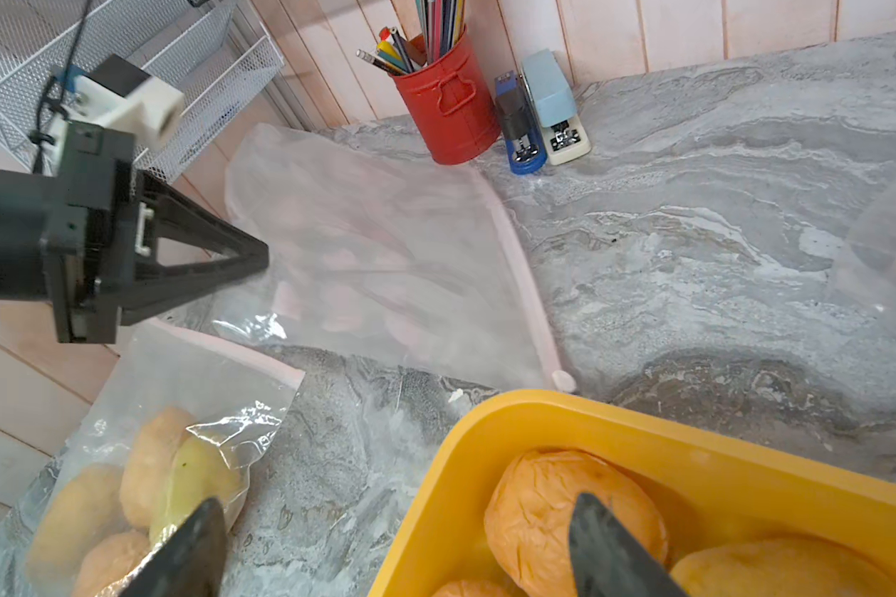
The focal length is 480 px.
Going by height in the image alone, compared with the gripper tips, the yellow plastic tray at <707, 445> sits higher.
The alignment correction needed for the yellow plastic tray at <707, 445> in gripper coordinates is 12.7 cm right and 6.9 cm down.
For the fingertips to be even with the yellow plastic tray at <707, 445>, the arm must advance 8.4 cm.
